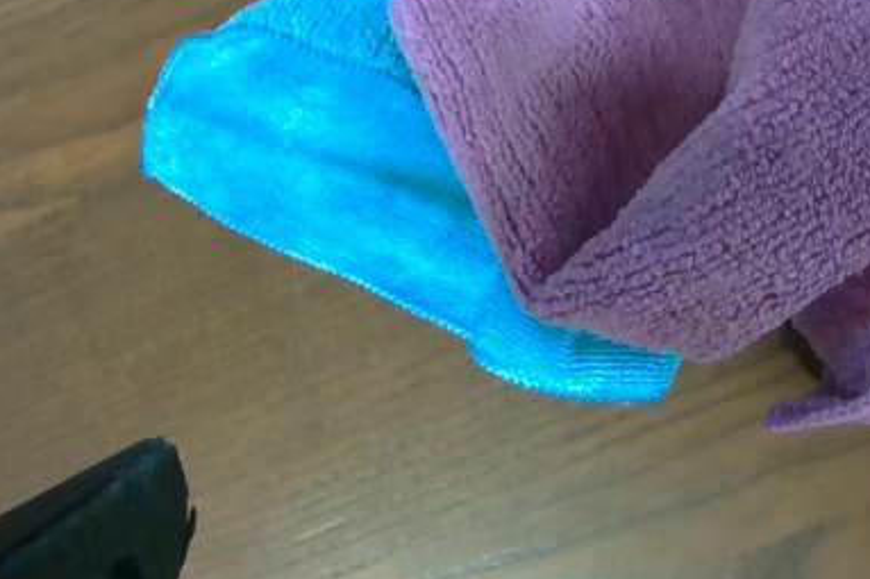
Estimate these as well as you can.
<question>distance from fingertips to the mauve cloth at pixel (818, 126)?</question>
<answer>Approx. 9.2 centimeters.</answer>
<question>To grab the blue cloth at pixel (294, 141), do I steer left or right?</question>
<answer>Left.</answer>
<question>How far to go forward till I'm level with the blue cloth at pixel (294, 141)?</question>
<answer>Approx. 15.9 centimeters.</answer>
